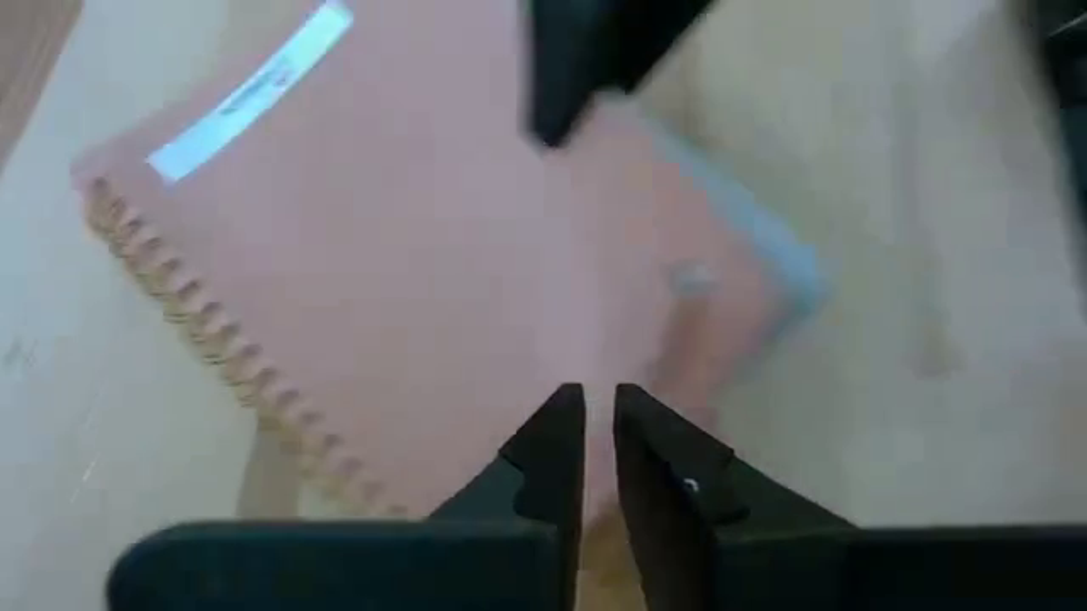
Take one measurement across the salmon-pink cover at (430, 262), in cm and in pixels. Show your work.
Physical size ≈ 13.0 cm
Edge pixels: (261, 412), (615, 101)
Apparent size = √((615 − 261)² + (412 − 101)²) = 471 px
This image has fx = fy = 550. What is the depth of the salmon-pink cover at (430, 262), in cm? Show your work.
Distance = focal length × physical size ÷ apparent size = 550 × 13.0 ÷ 471 = 15.2 cm
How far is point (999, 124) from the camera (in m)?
0.231
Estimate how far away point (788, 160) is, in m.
0.210
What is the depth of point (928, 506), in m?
0.175
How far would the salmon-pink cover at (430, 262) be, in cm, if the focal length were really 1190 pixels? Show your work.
Distance = focal length × physical size ÷ apparent size = 1190 × 13.0 ÷ 471 = 32.8 cm
